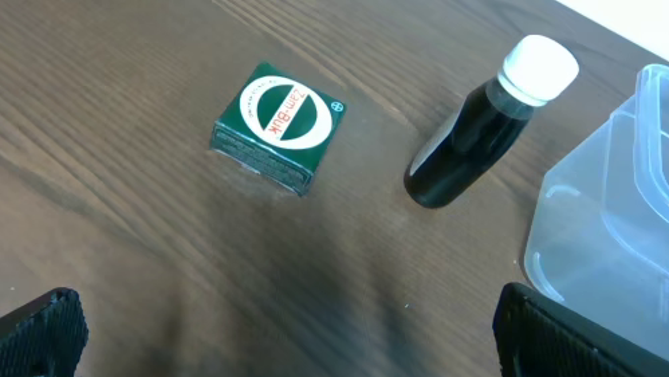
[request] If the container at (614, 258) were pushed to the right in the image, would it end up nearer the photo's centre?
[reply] no
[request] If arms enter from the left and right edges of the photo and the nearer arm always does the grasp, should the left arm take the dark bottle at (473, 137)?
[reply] no
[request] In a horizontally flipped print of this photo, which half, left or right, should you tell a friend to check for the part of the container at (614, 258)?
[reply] left
